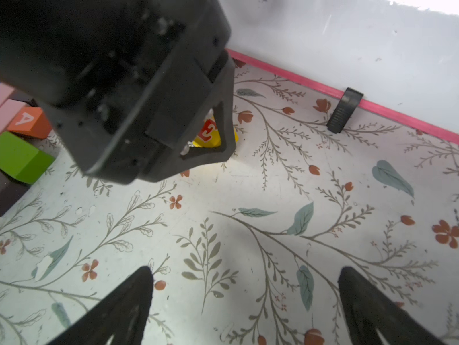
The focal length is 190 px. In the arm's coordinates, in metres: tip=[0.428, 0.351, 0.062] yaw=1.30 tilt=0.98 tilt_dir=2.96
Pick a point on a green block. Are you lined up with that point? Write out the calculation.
Green block: pixel (18, 155)
Spot straight below the gripper: (254, 281)
Gap right in the image ≈ -0.218 m
Gap up in the image ≈ 0.094 m
Image right, in the arm's axes = (cos(yaw), sin(yaw)) = (cos(1.30), sin(1.30)) = (0.267, 0.964)
Image up, in the arm's axes = (-sin(yaw), cos(yaw)) = (-0.964, 0.267)
Move = gap right * image right + gap up * image up = -0.218 * (0.267, 0.964) + 0.094 * (-0.964, 0.267) = (-0.149, -0.185) m
New position = tip + move = (0.428, 0.351) + (-0.149, -0.185) = (0.279, 0.166) m
Length of the move = sqrt((-0.149)^2 + (-0.185)^2) = 0.238 m
Lined up (within 0.02 m)? 0.238 >= 0.02, so no
